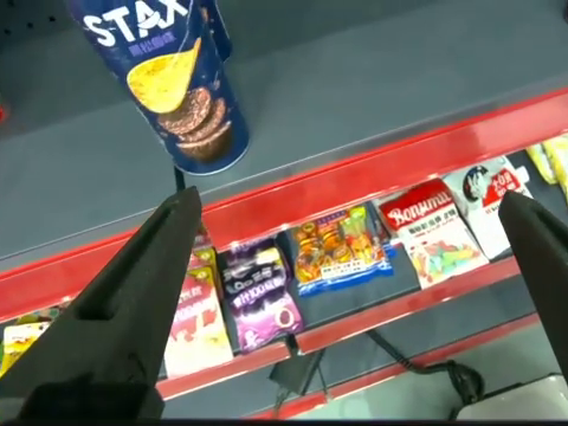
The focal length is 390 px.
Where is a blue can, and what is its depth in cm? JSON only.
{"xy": [149, 34], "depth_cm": 20.2}
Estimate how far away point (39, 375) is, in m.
0.07
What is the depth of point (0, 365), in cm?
65.8
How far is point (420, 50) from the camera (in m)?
0.34
